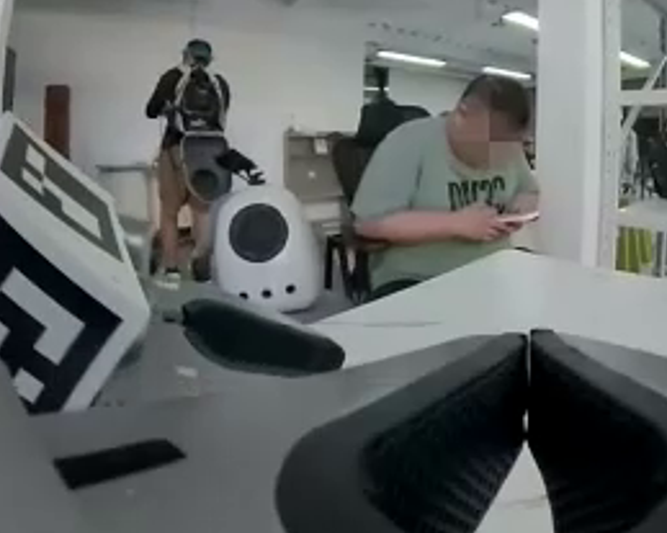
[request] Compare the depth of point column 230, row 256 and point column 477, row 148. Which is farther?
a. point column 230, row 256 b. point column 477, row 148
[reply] a
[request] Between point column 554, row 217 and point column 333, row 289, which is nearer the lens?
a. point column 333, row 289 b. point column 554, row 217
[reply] b
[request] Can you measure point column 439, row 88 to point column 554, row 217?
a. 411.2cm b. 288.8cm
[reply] a
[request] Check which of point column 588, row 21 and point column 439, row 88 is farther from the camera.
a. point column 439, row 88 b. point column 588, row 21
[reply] a
